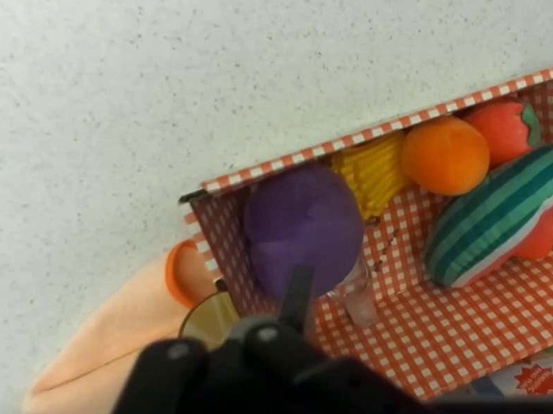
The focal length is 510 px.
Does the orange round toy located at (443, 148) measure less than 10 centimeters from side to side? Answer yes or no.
yes
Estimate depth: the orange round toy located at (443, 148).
31.0 centimeters
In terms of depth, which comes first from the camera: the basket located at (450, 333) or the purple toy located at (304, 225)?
the purple toy
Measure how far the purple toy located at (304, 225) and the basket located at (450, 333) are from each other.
14.2 centimeters
